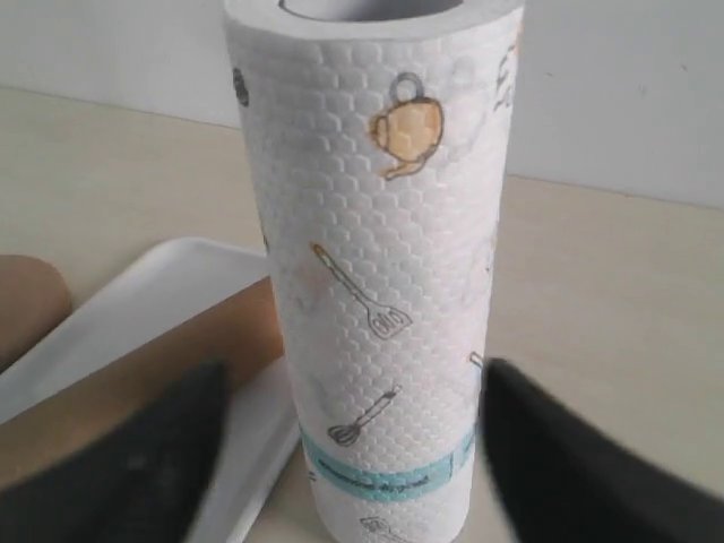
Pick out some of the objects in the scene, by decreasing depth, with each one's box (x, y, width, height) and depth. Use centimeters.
1. white plastic tray: [0, 238, 299, 305], 44.5 cm
2. brown cardboard tube: [0, 278, 283, 211], 34.3 cm

